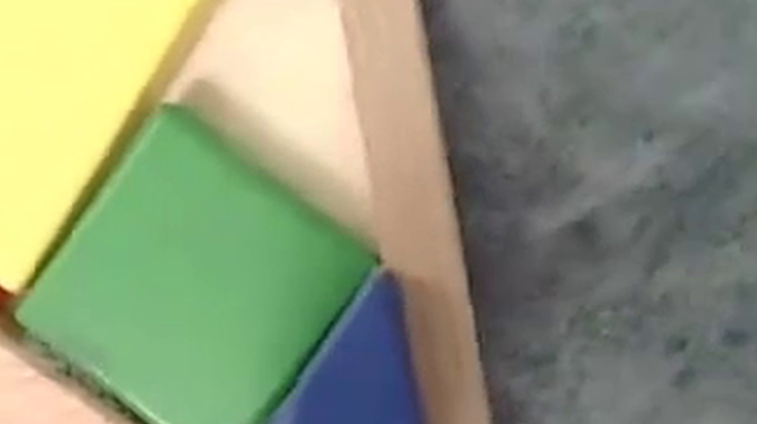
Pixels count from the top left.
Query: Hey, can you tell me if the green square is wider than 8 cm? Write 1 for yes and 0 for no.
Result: 0
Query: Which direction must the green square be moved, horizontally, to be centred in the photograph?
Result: right
